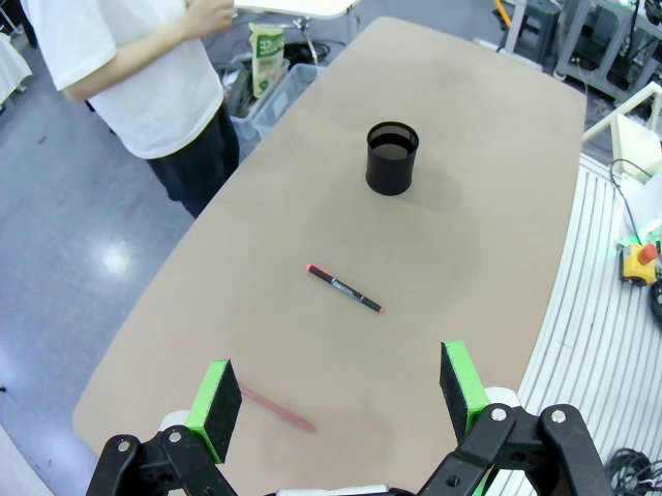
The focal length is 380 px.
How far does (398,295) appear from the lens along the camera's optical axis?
1.867 ft

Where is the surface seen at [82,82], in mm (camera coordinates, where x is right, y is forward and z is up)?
(-463, 529, 320)

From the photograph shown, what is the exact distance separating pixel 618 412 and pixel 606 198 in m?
0.527

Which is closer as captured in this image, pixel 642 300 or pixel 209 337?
pixel 209 337

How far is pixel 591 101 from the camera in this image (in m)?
1.954

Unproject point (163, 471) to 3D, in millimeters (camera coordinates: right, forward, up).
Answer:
(-48, 87, -61)

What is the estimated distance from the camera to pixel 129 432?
1.612 ft

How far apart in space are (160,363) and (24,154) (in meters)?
2.817

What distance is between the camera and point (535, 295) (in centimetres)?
55.5

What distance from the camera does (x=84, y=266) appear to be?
1.690m

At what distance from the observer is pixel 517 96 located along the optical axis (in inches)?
29.32

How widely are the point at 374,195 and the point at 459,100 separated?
0.323 m

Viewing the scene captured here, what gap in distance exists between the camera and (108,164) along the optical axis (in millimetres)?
1977

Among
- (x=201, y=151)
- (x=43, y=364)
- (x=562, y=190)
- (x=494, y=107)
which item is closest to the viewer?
(x=562, y=190)

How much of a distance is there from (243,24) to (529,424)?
305.9 cm

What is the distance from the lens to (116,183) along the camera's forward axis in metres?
1.905

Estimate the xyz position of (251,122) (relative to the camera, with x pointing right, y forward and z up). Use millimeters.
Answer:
(-408, 1762, 663)

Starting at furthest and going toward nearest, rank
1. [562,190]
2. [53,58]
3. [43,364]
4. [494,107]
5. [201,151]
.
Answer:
[43,364] → [201,151] → [494,107] → [562,190] → [53,58]

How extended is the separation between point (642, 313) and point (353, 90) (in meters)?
0.840

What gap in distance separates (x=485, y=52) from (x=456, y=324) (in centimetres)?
71.8

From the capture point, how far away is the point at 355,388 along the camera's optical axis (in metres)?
0.515

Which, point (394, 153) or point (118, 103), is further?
point (118, 103)

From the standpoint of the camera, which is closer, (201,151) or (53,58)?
(53,58)
